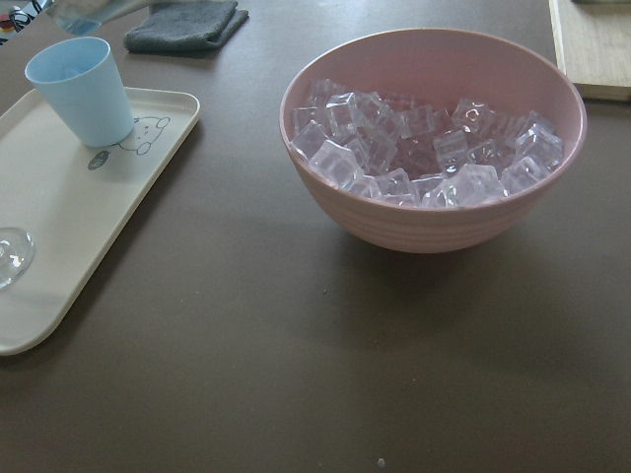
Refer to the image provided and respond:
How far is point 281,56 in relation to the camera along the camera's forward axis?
21.92 inches

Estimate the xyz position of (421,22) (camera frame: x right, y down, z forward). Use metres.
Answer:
(0.133, -0.273, 0.576)

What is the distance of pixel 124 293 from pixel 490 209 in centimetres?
26.8

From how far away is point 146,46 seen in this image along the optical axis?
59.3 cm

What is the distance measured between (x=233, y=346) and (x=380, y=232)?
12.7 cm

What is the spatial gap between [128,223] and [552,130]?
33.9 centimetres

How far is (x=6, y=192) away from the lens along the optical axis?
43.9 centimetres

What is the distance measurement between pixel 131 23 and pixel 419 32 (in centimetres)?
49.6

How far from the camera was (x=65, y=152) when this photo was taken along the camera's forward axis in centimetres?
47.1

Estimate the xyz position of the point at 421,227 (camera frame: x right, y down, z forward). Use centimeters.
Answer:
(5.9, -0.7, 25.9)

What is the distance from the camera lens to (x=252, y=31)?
0.609 meters

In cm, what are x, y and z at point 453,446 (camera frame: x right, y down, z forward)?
(7.7, 11.6, 25.6)

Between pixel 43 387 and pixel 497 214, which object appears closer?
pixel 497 214

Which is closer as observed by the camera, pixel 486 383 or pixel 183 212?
pixel 486 383

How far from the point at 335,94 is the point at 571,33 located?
0.317 m

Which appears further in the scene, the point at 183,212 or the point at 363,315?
the point at 183,212

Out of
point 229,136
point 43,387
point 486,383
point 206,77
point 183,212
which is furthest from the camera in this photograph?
point 206,77

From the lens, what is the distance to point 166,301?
0.342 meters

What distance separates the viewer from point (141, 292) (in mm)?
350

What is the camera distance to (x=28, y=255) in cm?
38.4

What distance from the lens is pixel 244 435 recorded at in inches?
10.74

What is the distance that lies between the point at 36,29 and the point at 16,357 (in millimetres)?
581

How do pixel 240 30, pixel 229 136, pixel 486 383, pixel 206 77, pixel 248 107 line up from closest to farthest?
pixel 486 383 < pixel 229 136 < pixel 248 107 < pixel 206 77 < pixel 240 30
